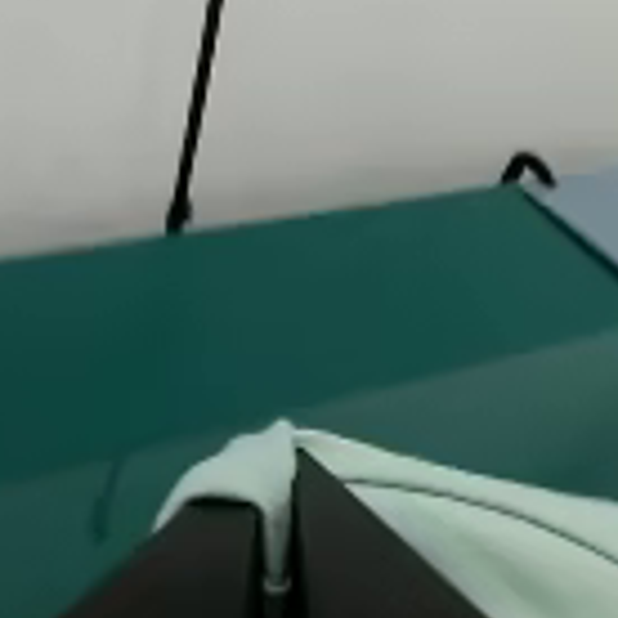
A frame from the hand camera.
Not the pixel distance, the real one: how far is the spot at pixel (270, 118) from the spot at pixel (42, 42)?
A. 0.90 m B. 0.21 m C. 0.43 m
C. 0.43 m
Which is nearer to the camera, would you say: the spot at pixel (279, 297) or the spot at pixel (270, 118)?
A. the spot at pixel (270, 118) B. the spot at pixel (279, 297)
B. the spot at pixel (279, 297)
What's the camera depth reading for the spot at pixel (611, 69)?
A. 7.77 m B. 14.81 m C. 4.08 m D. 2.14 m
D. 2.14 m
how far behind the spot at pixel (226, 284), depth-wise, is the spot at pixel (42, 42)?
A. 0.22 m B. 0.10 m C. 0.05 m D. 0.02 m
A. 0.22 m
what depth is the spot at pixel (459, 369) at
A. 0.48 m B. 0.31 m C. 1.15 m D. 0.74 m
C. 1.15 m
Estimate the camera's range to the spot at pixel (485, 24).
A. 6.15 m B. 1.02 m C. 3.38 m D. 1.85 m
D. 1.85 m
